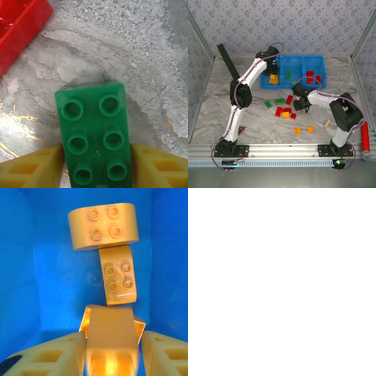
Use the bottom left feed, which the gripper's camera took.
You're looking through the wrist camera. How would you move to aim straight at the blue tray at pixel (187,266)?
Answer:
Right: 5.1 cm, up: 3.6 cm.
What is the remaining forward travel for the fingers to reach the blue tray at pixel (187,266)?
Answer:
3.1 cm.
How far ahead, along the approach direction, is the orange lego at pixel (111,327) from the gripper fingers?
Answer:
1.2 cm.
